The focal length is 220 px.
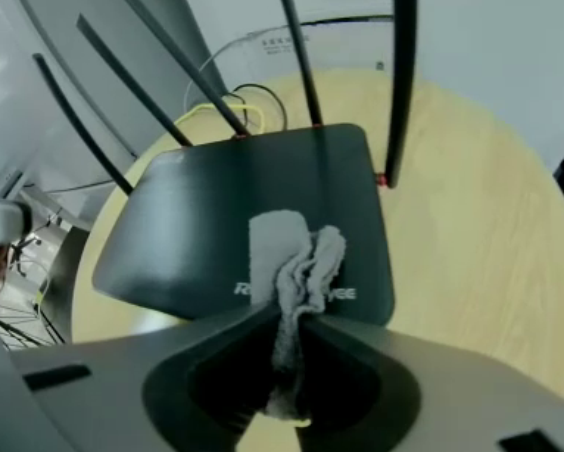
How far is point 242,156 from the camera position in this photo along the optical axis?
0.662 ft

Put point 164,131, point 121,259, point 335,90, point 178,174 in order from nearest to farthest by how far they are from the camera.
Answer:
point 121,259 → point 178,174 → point 335,90 → point 164,131

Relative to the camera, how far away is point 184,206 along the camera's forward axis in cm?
18.9

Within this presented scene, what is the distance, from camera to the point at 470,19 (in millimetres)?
200

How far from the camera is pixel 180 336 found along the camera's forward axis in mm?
74

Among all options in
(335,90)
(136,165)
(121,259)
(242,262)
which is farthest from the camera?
(136,165)

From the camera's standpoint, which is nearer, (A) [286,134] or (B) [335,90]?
(A) [286,134]

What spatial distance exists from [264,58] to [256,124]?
0.232 m

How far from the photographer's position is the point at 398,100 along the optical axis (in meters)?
0.108

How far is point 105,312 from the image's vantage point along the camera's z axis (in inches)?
8.27

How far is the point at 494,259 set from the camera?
0.137 m

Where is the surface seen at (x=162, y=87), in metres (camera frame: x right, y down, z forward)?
(-0.312, -0.343, 0.464)

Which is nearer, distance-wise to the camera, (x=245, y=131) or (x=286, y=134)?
(x=286, y=134)

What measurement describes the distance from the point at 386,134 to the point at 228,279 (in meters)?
0.228

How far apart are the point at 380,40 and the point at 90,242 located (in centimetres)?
57.3

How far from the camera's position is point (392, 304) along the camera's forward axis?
11.1cm

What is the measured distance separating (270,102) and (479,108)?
0.318 m

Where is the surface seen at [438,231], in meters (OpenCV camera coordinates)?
(0.129, 0.008, 0.163)

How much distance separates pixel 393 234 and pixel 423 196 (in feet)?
0.166

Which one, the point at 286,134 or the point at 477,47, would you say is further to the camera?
the point at 477,47

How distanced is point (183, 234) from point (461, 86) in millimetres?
531

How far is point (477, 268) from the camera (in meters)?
0.139

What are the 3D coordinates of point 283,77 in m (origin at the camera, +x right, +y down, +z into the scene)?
(0.001, -0.290, 0.376)
